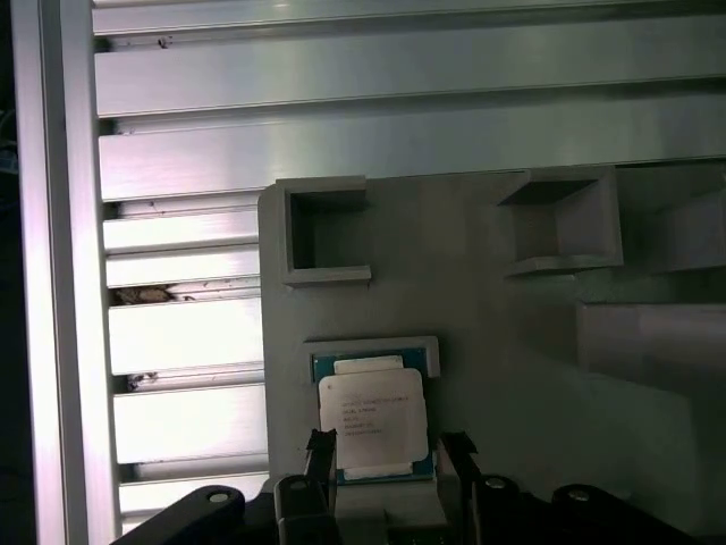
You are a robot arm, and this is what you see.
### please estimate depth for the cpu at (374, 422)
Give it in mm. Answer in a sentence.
In camera coordinates, the cpu at (374, 422) has a depth of 183 mm.

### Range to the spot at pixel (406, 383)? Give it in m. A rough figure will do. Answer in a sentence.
The distance between the lens and the spot at pixel (406, 383) is 0.18 m.

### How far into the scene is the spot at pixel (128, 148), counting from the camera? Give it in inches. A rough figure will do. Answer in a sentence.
The distance from the camera to the spot at pixel (128, 148) is 8 in.

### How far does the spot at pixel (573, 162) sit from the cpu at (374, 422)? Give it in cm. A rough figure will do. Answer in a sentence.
The distance from the cpu at (374, 422) to the spot at pixel (573, 162) is 15 cm.

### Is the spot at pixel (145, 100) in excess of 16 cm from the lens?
yes

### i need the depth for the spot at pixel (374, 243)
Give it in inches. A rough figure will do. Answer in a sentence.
The camera is separated from the spot at pixel (374, 243) by 8 in.

